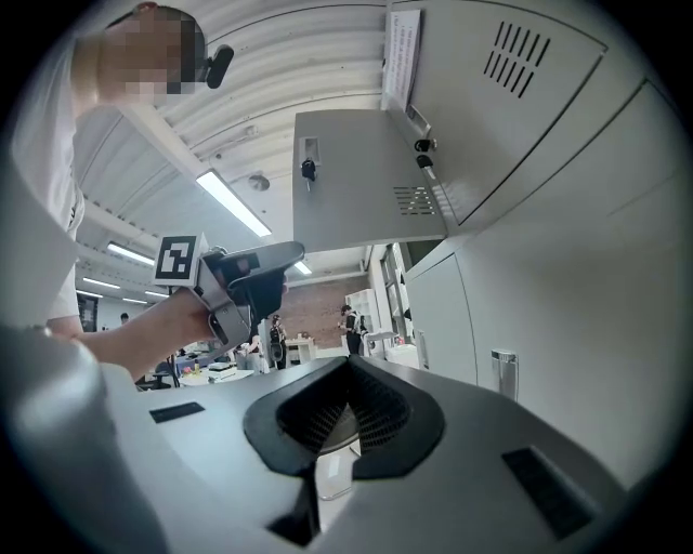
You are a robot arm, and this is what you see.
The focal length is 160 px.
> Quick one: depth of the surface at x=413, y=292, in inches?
17.9 inches.
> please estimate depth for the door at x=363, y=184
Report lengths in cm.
24.9 centimeters.
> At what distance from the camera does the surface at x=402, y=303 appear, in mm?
2907 millimeters.
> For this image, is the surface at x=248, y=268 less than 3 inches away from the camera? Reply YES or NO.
NO.
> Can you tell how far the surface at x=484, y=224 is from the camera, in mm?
161 millimeters.
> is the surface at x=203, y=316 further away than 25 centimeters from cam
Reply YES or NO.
NO.
